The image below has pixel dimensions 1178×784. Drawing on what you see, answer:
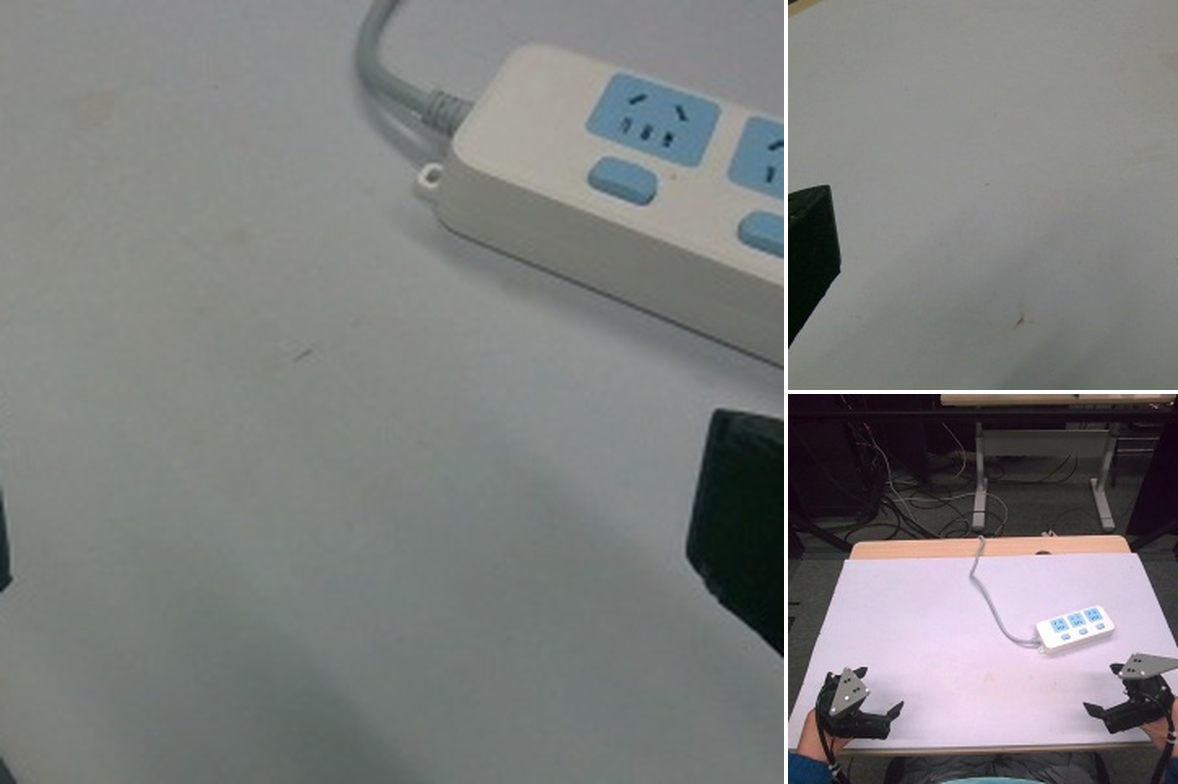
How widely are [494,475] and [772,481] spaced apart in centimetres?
10.7

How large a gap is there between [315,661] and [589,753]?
62mm

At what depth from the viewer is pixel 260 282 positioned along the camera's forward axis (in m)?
0.22

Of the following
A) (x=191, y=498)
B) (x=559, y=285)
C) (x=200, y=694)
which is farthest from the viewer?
(x=559, y=285)

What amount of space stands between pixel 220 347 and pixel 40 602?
8.4cm

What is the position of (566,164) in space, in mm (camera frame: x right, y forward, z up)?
(50, 217, 66)

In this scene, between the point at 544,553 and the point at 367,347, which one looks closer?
the point at 544,553

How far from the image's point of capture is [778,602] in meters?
0.09

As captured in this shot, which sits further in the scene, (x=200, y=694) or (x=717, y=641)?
(x=717, y=641)

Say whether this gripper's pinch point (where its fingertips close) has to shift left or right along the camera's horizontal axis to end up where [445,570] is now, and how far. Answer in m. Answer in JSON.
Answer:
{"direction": "right", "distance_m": 0.021}

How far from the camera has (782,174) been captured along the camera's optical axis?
0.734 feet

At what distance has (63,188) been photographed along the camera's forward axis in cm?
22.7

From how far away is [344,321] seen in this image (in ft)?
0.70

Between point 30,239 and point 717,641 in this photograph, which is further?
point 30,239

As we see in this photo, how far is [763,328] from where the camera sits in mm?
214

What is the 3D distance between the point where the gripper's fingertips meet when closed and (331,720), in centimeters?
7.9

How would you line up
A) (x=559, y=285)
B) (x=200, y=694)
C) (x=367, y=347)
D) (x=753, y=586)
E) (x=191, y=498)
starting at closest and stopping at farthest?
(x=753, y=586) < (x=200, y=694) < (x=191, y=498) < (x=367, y=347) < (x=559, y=285)

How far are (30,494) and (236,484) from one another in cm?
5.3

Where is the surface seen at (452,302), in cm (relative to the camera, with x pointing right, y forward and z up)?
(1.7, 22.2, 2.7)

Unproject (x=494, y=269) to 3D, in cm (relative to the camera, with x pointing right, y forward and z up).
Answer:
(3.1, 23.1, 3.9)

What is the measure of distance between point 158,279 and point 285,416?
0.06m

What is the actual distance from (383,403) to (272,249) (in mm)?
65

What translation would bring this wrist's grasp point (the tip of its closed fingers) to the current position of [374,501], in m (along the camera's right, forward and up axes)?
(0.003, 0.072, -0.022)

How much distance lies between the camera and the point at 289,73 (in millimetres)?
273

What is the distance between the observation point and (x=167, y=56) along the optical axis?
0.27m

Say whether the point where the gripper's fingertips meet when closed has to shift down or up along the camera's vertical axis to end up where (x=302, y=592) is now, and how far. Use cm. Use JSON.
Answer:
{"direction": "down", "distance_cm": 4.2}

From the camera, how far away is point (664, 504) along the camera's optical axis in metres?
0.20
